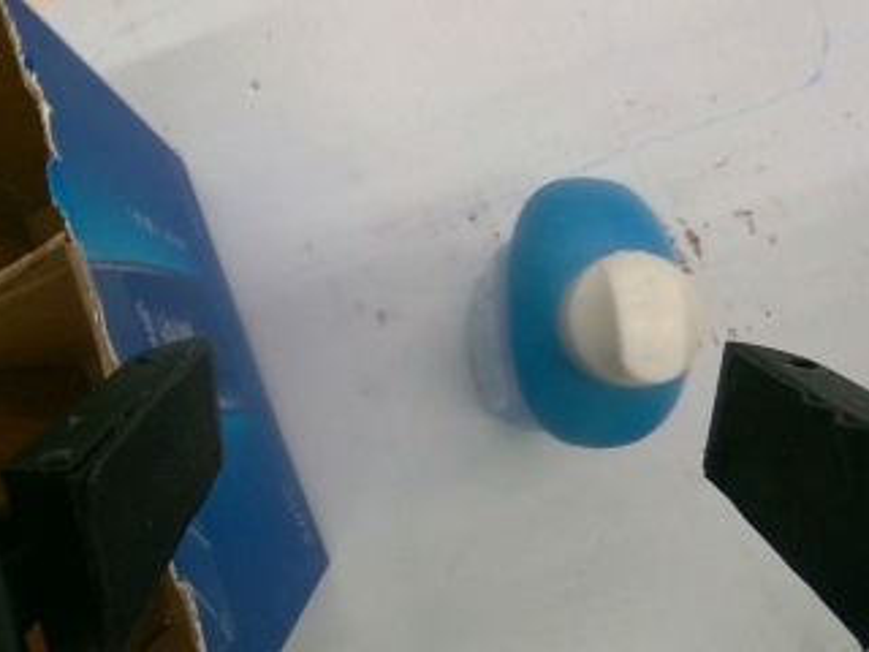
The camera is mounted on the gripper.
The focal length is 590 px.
- gripper aperture needed for the white cap?
- Approximately 0.031 metres.
- What's the spatial distance between the bottle @ column 582, row 308 and the white cap @ column 631, row 308?
- Approximately 0.012 metres.
